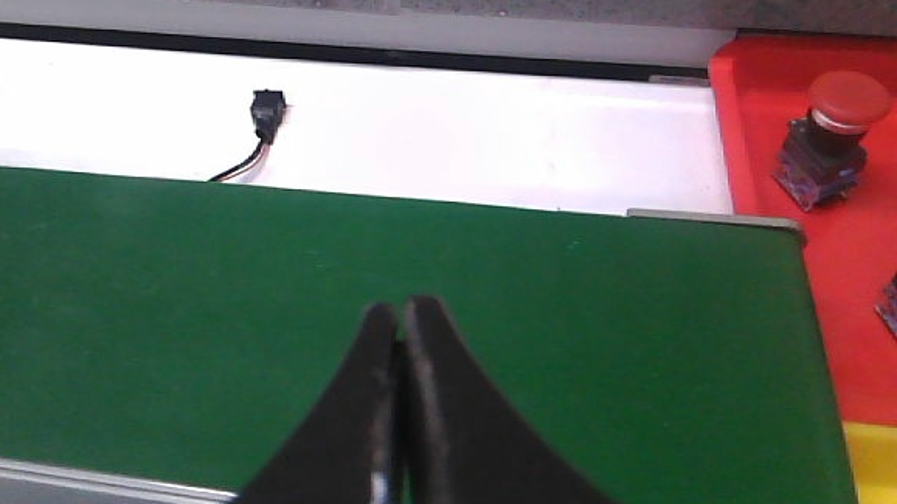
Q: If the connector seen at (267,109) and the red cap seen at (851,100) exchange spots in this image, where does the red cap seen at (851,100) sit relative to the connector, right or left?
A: left
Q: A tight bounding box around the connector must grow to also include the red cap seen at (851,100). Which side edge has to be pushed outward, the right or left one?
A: right
